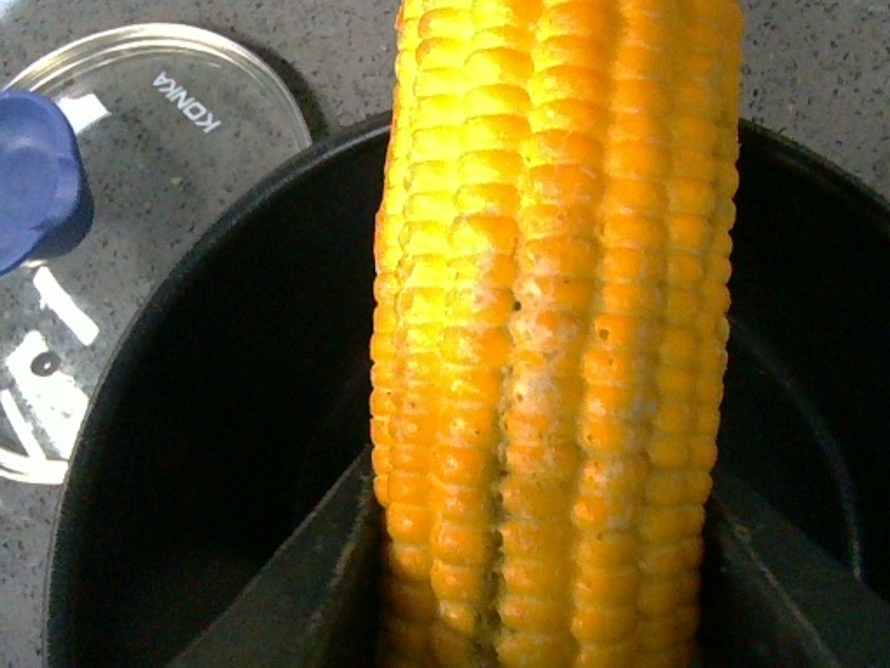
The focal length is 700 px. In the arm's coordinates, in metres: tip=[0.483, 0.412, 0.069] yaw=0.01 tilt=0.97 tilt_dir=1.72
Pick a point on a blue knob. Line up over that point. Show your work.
Blue knob: at (11, 203)
Spot straight below the gripper: (526, 458)
Offset right in the image ≈ -0.152 m
Offset up in the image ≈ 0.086 m
Image right, in the arm's axes = (cos(yaw), sin(yaw)) = (cos(0.01), sin(0.01)) = (1.000, 0.010)
Image up, in the arm's axes = (-sin(yaw), cos(yaw)) = (-0.010, 1.000)
Move = offset right × image right + offset up × image up = -0.152 × (1.000, 0.010) + 0.086 × (-0.010, 1.000) = (-0.153, 0.084) m
Goal = tip + move = (0.483, 0.412) + (-0.153, 0.084) = (0.330, 0.496) m
Length of the move = √((-0.153)² + 0.084²) = 0.175 m
Lined up before moving (within 0.02 m)? 0.175 ≥ 0.02, so no
